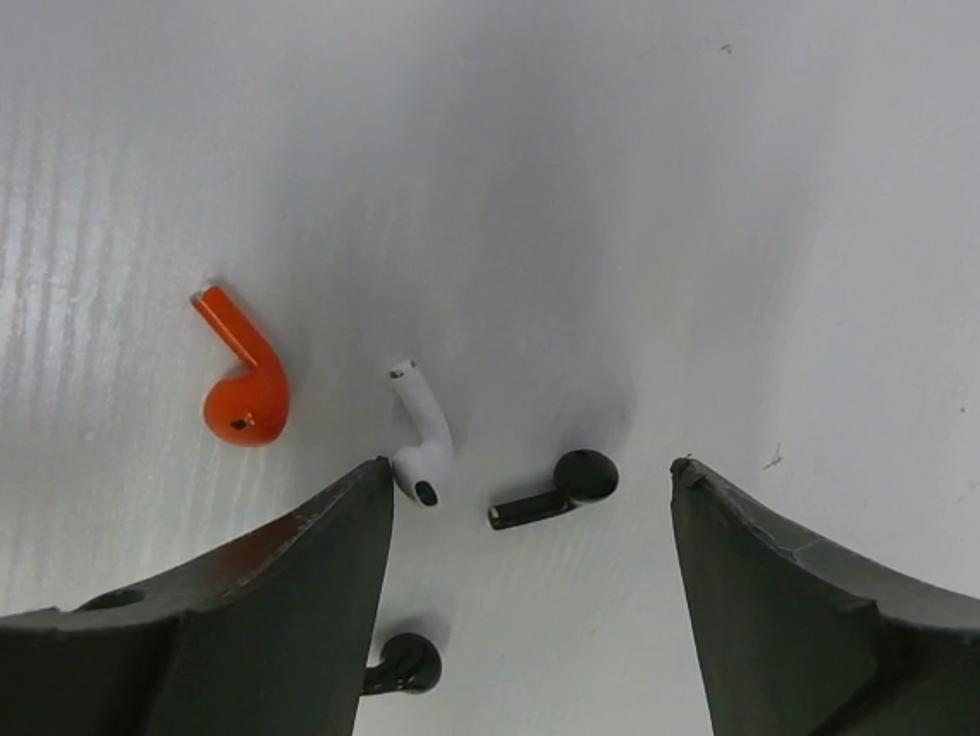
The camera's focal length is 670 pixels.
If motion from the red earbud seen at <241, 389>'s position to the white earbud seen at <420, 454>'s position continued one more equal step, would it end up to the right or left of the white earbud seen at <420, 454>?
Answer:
right
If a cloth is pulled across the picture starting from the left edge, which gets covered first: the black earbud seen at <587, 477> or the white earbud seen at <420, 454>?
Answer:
the white earbud
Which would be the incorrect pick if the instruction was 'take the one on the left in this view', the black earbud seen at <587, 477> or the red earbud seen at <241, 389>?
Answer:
the black earbud
